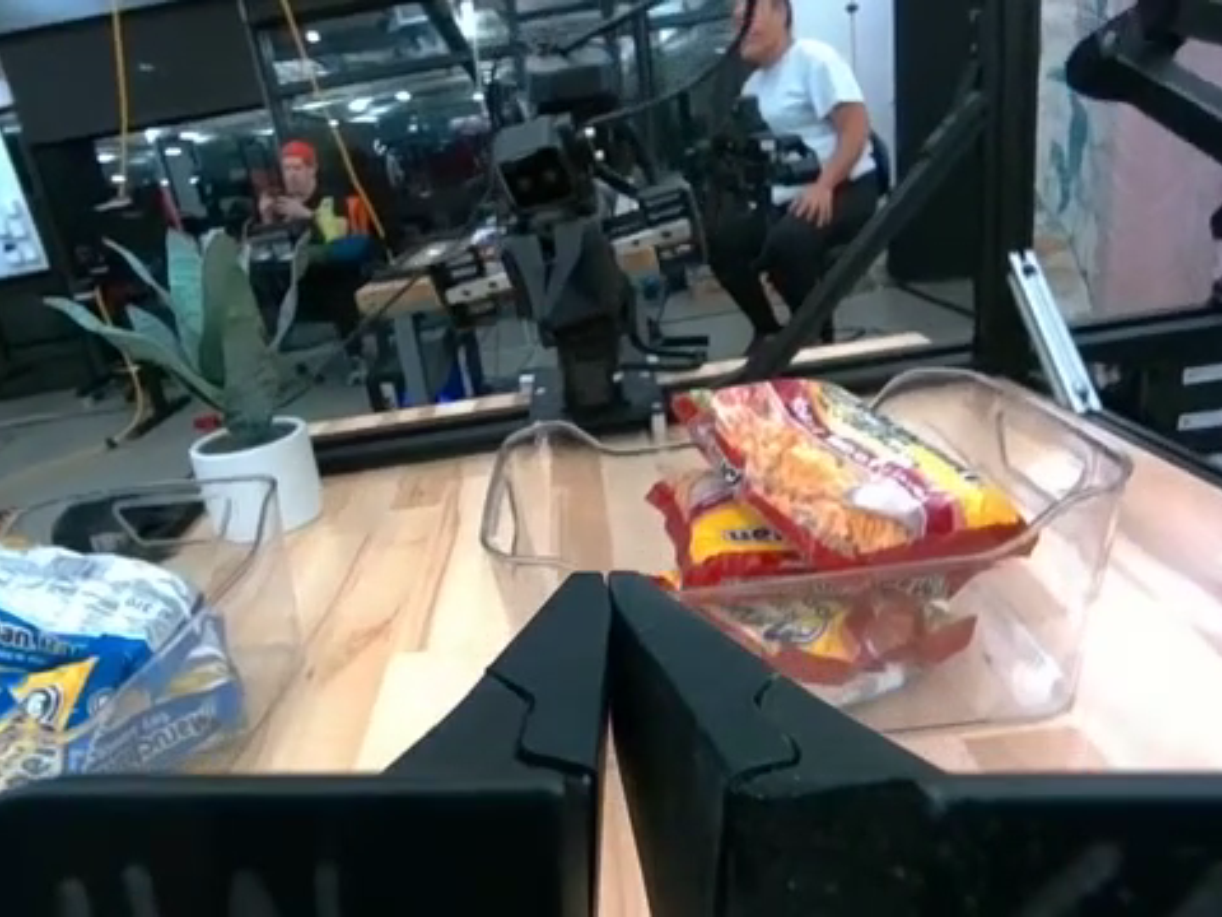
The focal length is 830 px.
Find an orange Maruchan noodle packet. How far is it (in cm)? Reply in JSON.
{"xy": [869, 500], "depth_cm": 35.2}
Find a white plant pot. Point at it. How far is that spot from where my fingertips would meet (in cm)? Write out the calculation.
Where the fingertips would meet: pixel (600, 608), depth ≈ 11.0 cm
White plant pot: pixel (281, 454), depth ≈ 68.1 cm
Forward = object depth − fingertip depth = 68.1 − 11.0 = 57.1 cm
Right of the fingertips ≈ -21.1 cm
Down from the fingertips ≈ -2.7 cm
Distance = √(forward² + right² + down²) = √(57.1² + (-21.1)² + (-2.7)²) = 60.9 cm
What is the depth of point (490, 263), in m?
0.570
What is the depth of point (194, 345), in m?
0.659
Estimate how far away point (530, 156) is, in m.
0.526
